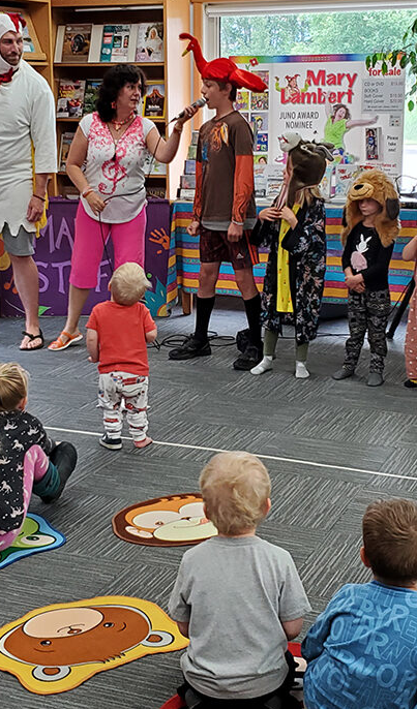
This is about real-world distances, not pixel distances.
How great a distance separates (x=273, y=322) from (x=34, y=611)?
259cm

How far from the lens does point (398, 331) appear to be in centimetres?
640

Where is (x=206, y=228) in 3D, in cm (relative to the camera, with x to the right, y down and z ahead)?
(-1, -65, 557)

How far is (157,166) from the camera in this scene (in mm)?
6973

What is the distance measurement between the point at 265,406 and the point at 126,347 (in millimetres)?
936

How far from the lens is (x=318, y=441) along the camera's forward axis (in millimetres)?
4376

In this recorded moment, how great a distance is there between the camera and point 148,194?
701 cm

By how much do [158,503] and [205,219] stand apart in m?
2.21

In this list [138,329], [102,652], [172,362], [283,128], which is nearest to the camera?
[102,652]

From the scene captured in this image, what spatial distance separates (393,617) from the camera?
2.24 m

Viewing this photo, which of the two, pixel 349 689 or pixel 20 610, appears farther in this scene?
pixel 20 610

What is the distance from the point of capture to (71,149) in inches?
226

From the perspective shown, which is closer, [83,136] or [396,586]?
[396,586]

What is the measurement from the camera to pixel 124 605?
3.01 metres

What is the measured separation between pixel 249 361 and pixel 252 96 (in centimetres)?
222

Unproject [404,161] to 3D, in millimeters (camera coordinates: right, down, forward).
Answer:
(1233, -1217, 6831)

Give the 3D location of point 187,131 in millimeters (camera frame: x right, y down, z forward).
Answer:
(-139, -1501, 7253)

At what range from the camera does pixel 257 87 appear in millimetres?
5411

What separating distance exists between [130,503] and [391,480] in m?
0.96

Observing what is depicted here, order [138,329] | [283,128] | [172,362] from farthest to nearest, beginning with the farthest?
[283,128] → [172,362] → [138,329]

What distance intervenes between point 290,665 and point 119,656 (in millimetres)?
487

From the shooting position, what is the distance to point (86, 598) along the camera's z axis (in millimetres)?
3047

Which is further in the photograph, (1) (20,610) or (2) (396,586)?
(1) (20,610)
